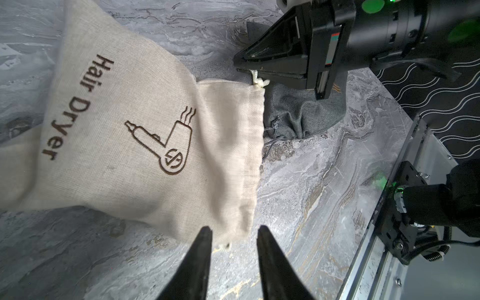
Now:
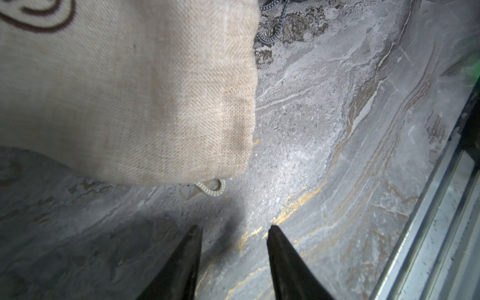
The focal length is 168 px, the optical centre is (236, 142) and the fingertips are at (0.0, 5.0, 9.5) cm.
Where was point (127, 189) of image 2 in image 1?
[177, 245]
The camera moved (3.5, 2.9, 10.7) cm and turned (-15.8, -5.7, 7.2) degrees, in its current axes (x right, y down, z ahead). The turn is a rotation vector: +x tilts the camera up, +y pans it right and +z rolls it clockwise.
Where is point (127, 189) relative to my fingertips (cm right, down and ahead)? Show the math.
Same point in image 1: (177, 245)
Lens distortion: small
Without the rotation = (177, 245) rotated by (15.8, 5.7, -7.2) degrees = (210, 192)
Disparity in x = 210 - 127 = 83 px
Pixels from centre = 210 - 236 = -26 px
Depth = (focal length · move right - pixels from centre · move ahead) / disparity = (168 · 3.5 - (-26) · 10.7) / 83 = (588 - (-278.2)) / 83 = 866.2 / 83 = 10.4 cm
Right of the camera = (x - centre x) · depth / focal length = (127 - 236) · 10.4 / 168 = -6.7 cm
Down from the camera = (y - centre y) · depth / focal length = (189 - 142) · 10.4 / 168 = 2.9 cm
From the fingertips = (right, down, depth) - fingertips = (-6.7, 2.9, 10.4) - (0.0, 5.0, 9.5) = (-6.7, -2.1, 0.9) cm
If I closed now, would that point be between the fingertips? no
